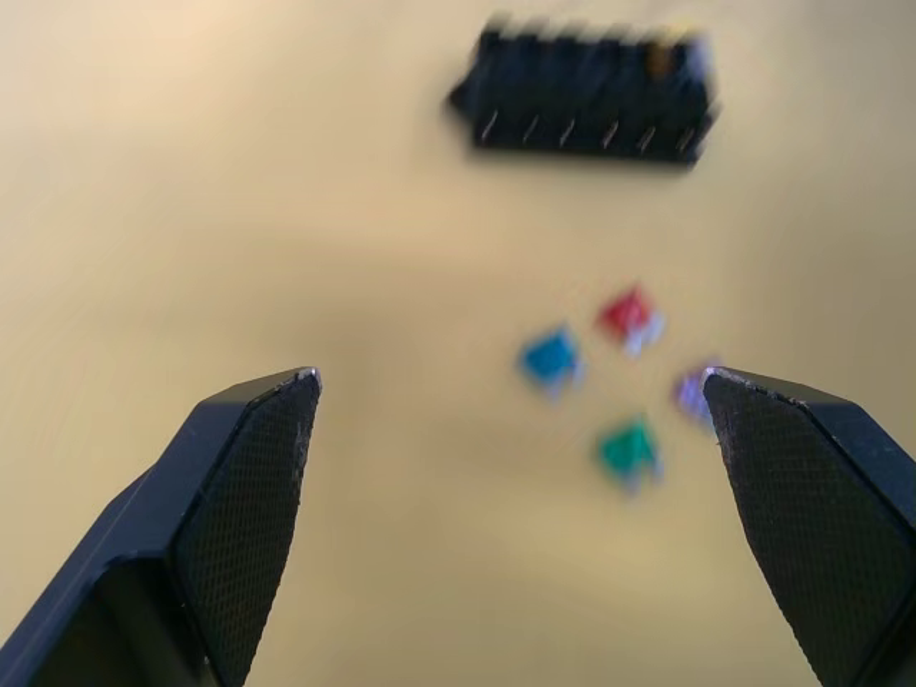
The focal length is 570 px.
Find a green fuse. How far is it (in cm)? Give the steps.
Pixel: (627, 451)
Edges: (617, 429), (642, 473)
Size in pixels = √((642 − 617)² + (473 − 429)²) = 51 px
Actual size ≈ 1.6 cm
Distance = focal length × actual size ÷ size in pixels = 570 × 1.6 ÷ 51 = 17.9 cm
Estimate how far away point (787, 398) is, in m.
0.08
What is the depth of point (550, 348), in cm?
20.1
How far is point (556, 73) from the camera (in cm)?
21.8
